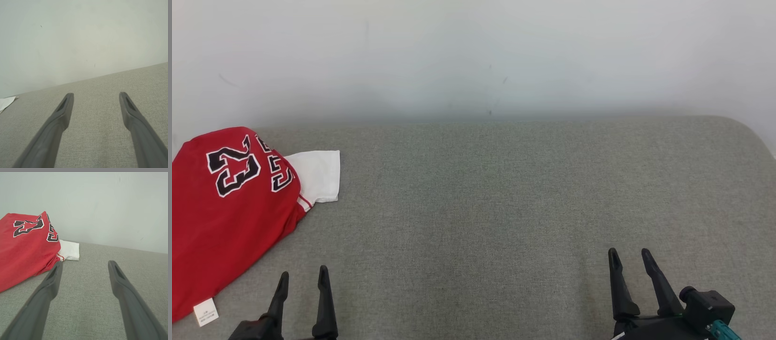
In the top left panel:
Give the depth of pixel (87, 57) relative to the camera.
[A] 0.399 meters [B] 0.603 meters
B
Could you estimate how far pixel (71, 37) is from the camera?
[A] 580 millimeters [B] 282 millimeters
A
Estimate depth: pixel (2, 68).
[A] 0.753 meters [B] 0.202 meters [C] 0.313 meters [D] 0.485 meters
A
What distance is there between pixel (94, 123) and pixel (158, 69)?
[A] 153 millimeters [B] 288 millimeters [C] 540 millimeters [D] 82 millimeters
B
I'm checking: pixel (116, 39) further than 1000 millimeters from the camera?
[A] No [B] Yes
A
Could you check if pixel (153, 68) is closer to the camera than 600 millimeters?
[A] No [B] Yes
B
